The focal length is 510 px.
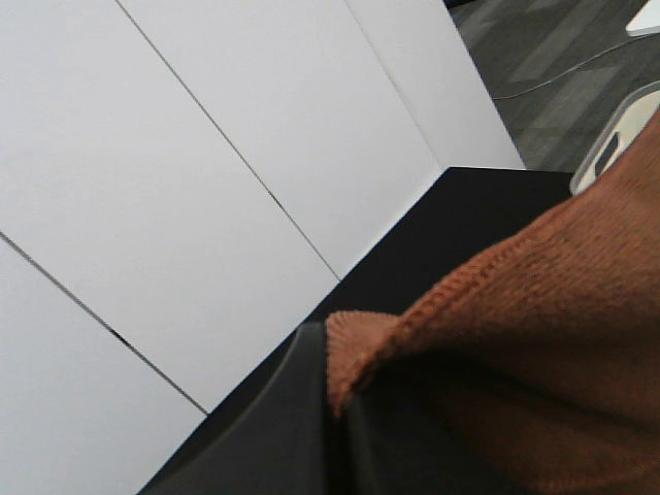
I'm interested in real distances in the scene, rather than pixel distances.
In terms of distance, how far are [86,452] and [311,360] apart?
2.473 ft

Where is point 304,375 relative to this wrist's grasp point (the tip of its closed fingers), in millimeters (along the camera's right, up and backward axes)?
(-4, 5, 30)

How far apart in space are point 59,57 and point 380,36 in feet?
1.861

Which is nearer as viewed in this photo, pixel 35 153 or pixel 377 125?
pixel 35 153

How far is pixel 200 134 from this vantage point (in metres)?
0.776

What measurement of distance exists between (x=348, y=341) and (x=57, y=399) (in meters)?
0.720

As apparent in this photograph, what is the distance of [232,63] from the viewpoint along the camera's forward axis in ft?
2.636

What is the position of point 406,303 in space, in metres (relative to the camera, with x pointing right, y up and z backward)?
(0.121, -0.121, -0.781)

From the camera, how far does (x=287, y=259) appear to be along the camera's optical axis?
2.856ft

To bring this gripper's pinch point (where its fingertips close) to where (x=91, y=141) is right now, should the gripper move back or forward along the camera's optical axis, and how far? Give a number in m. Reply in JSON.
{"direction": "forward", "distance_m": 0.568}

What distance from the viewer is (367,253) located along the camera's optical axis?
97.3 cm

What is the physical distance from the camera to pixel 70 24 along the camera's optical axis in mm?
664

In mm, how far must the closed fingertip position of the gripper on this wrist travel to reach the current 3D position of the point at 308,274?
776

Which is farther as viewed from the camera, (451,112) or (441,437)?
(451,112)

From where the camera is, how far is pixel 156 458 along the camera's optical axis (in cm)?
76.2

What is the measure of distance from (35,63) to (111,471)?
563mm

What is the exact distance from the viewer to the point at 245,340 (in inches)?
32.86

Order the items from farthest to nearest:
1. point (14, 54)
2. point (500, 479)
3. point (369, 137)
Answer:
point (369, 137) → point (14, 54) → point (500, 479)

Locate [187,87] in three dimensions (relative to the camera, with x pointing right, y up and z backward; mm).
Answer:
(-210, 206, -764)

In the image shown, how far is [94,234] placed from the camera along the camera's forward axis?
0.698m

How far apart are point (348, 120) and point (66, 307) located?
55.4 centimetres

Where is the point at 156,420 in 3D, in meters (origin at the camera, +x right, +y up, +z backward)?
(-0.254, -0.289, -0.759)

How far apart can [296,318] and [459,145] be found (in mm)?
532

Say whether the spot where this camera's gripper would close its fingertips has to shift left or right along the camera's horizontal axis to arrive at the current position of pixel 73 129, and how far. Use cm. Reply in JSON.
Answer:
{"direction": "left", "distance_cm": 33.4}

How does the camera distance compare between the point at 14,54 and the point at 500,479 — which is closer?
the point at 500,479

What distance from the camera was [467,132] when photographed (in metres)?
1.130

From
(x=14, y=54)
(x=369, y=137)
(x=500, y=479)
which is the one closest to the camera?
(x=500, y=479)
